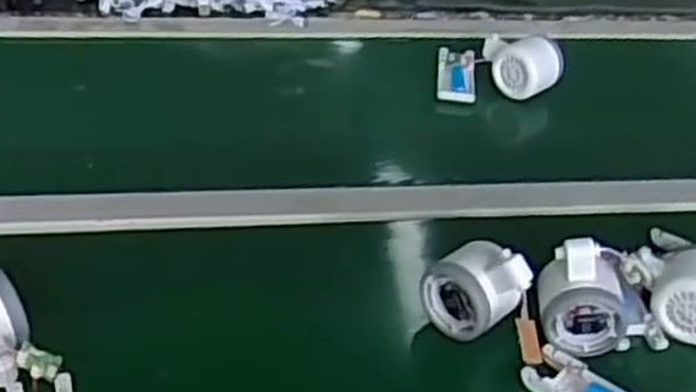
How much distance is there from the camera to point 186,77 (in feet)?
2.966

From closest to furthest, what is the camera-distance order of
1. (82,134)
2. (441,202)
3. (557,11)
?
1. (441,202)
2. (82,134)
3. (557,11)

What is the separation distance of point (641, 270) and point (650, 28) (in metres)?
0.560

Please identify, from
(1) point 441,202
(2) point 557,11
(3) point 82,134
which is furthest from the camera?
(2) point 557,11

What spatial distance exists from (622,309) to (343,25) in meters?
0.522

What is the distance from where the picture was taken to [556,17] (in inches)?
42.40

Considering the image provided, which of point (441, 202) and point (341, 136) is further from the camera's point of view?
point (341, 136)

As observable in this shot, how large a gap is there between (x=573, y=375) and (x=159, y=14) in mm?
661

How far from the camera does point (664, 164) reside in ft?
5.677

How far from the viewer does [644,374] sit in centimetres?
63.6

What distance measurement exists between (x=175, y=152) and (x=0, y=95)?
21.2 centimetres

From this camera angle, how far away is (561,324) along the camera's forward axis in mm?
612

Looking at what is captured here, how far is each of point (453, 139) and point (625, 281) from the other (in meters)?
0.346

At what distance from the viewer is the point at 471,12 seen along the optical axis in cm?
108.4

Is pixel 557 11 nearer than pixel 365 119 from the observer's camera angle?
No

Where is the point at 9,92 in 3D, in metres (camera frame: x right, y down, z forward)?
(-0.362, -0.111, 0.934)

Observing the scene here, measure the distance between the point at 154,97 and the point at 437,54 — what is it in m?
0.311

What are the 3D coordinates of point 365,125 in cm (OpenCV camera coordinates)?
(1.8, -7.3, 90.4)

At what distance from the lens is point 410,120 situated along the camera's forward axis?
91.3 cm

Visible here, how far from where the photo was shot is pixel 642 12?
3.546ft

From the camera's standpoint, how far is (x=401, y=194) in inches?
29.79

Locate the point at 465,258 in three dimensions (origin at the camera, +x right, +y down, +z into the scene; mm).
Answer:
(84, 45, 618)

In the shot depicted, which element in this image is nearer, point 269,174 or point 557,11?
point 269,174
